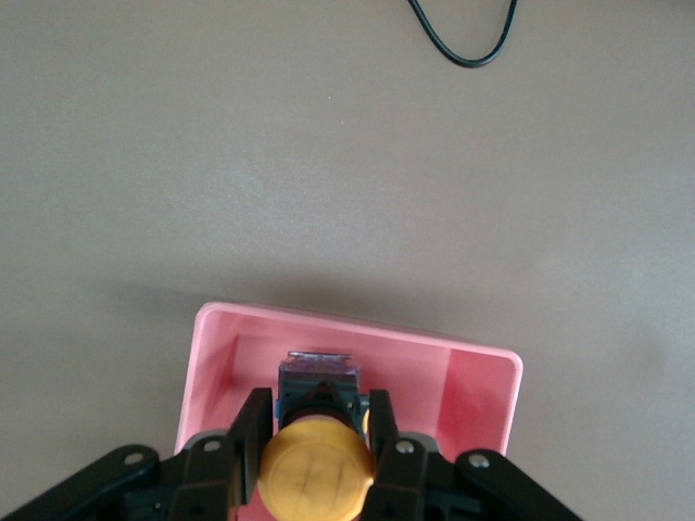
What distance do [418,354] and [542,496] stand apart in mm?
156

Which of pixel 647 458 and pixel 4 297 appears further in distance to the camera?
pixel 647 458

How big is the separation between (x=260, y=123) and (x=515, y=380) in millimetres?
191

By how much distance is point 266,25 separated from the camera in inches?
9.47

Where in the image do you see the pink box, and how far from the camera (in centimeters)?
(478, 375), 21.9 centimeters

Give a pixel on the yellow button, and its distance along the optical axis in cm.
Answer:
(315, 468), 13.0 cm

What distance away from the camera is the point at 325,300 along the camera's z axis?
0.25 meters

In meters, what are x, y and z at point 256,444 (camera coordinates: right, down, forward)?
(-0.030, 0.058, 0.134)

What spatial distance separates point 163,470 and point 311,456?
1.66 inches

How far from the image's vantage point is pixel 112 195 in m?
0.23

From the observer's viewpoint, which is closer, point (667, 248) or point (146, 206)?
point (146, 206)

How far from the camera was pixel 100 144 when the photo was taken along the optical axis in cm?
23.3

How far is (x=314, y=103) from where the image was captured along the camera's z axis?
24.4cm

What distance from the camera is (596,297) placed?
0.27 m

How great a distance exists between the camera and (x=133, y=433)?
239 mm

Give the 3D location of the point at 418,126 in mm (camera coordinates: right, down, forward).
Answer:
(41, -81, 251)

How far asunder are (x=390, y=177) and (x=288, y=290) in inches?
3.54

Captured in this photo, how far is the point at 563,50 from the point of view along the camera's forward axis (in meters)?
0.26
